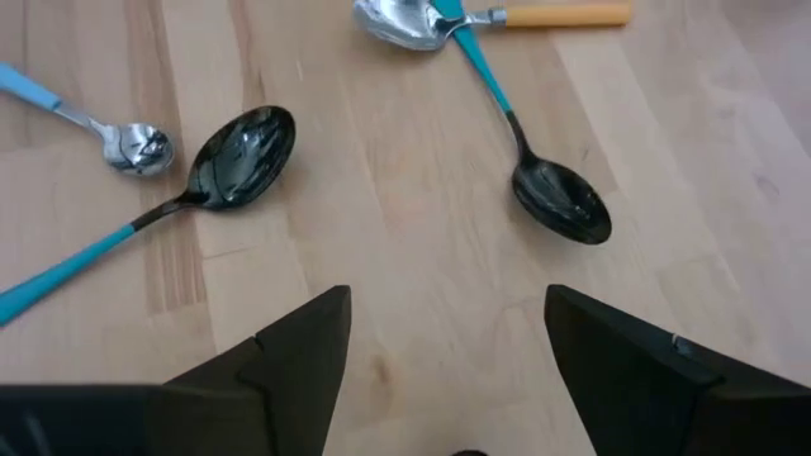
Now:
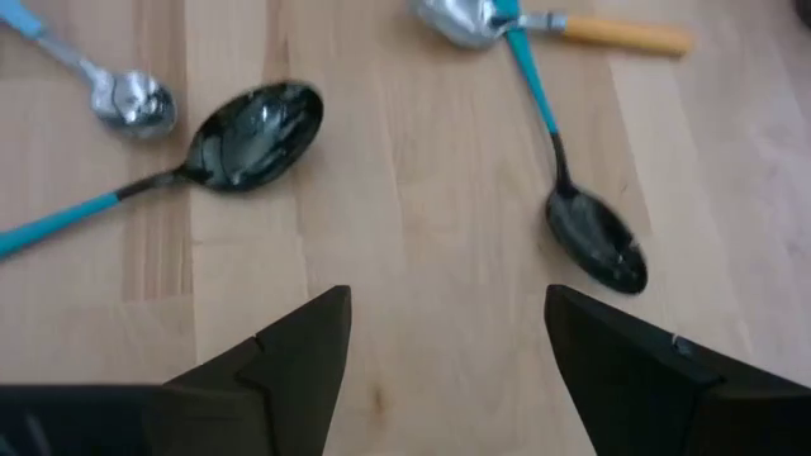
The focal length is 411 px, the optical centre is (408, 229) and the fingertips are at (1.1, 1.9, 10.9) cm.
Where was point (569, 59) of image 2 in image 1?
[515, 46]
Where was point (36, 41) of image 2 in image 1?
[54, 112]
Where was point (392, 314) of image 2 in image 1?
[385, 296]
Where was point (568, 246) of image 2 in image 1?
[536, 211]
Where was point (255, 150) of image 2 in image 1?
[242, 169]
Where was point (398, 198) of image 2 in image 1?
[376, 193]
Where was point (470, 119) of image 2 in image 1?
[431, 114]
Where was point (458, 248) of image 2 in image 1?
[436, 229]
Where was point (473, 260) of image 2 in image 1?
[451, 236]
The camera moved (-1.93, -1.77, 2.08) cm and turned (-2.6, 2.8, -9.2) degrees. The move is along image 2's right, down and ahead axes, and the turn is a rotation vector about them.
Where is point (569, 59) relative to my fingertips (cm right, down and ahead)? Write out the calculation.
Same point in image 1: (515, 46)
Lens distortion: small
Corrected for the turn = (515, 46) rotated by (2.6, -2.8, 9.2) degrees = (525, 44)
Shift in x = 525 − 569 = -44 px
Pixels from centre = 525 − 408 = 117 px
Depth = (focal length × move right − pixels from centre × move ahead) ÷ shift = (411 × (-1.93) − 117 × 2.08) ÷ (-44) = (-793.23 − 243.36) ÷ (-44) = -1036.59 ÷ (-44) = 23.6 cm
Right of the camera ≈ 9.4 cm
Down from the camera ≈ -9.9 cm
From the fingertips = (right, down, depth) − fingertips = (9.4, -9.9, 23.6) − (1.1, 1.9, 10.9) = (8.3, -11.8, 12.7) cm
Between the fingers? no
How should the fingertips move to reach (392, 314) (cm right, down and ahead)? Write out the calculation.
Same point in image 1: (385, 296)
Lens distortion: small
Corrected for the turn = (385, 296) rotated by (2.6, -2.8, 9.2) degrees = (356, 271)
Shift in y = 271 − 314 = -43 px
Pixels from centre = 271 − 229 = 42 px
Depth = (focal length × move down − pixels from centre × move ahead) ÷ shift = (411 × (-1.77) − 42 × 2.08) ÷ (-43) = (-727.47 − 87.36) ÷ (-43) = -814.83 ÷ (-43) = 18.9 cm
Right of the camera = (x − centre x) × depth ÷ focal length = (392 − 408) × 18.9 ÷ 411 = -0.7 cm
Down from the camera = (y − centre y) × depth ÷ focal length = (314 − 229) × 18.9 ÷ 411 = 3.9 cm
From the fingertips = (right, down, depth) − fingertips = (-0.7, 3.9, 18.9) − (1.1, 1.9, 10.9) = (-1.8, 2.0, 8.0) cm
Between the fingers? no
